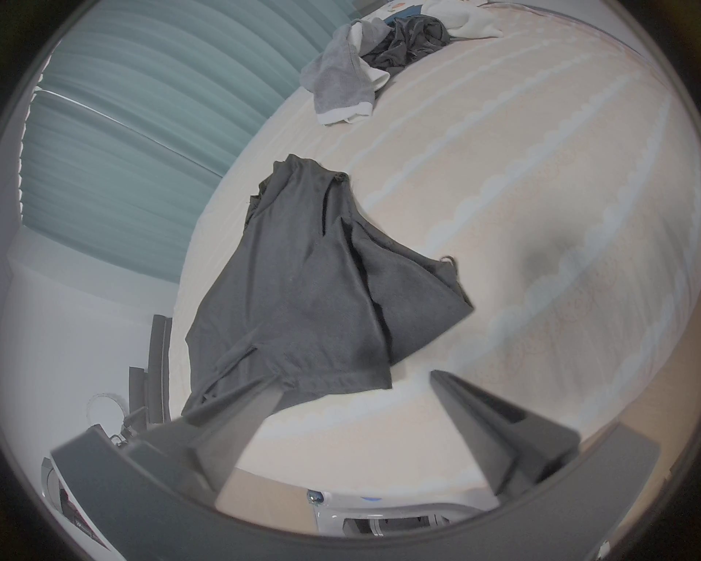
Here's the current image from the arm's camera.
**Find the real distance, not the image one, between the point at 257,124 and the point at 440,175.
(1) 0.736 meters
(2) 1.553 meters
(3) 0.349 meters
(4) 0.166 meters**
2

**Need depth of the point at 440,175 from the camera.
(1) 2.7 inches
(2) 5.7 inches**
2

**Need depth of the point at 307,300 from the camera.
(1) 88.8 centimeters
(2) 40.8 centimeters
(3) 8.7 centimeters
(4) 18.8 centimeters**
4

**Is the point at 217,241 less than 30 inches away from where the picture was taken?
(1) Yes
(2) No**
1

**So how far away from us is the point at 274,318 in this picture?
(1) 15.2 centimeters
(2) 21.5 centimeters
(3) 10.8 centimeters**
2

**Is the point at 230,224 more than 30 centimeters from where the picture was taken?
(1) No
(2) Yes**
2

